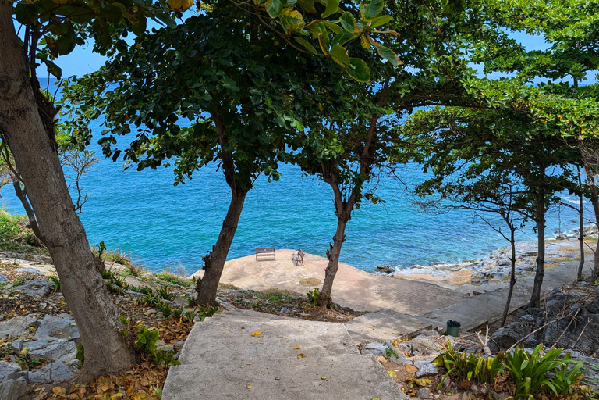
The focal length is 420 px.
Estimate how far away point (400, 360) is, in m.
4.07
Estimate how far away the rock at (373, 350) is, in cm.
425.8
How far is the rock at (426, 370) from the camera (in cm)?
357.6
